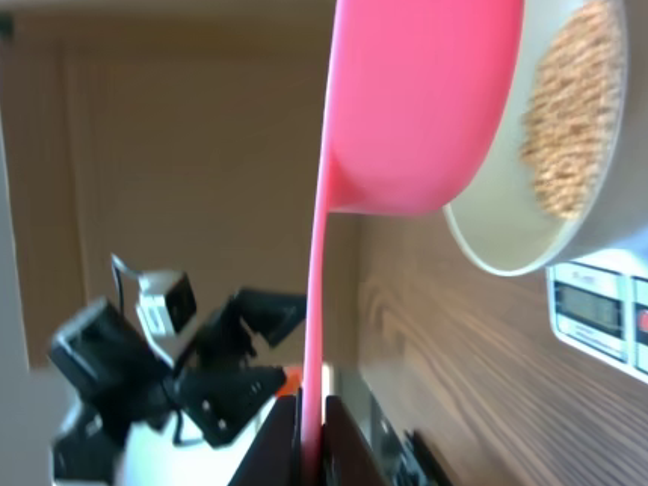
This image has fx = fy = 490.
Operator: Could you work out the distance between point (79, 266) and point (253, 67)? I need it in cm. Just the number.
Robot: 56.4
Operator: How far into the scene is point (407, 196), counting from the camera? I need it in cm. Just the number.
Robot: 11.3
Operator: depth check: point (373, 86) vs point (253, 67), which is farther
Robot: point (253, 67)
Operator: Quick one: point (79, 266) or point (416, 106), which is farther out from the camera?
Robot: point (79, 266)
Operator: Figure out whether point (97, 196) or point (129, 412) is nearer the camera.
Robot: point (129, 412)
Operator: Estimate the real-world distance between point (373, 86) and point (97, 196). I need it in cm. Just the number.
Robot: 104.2
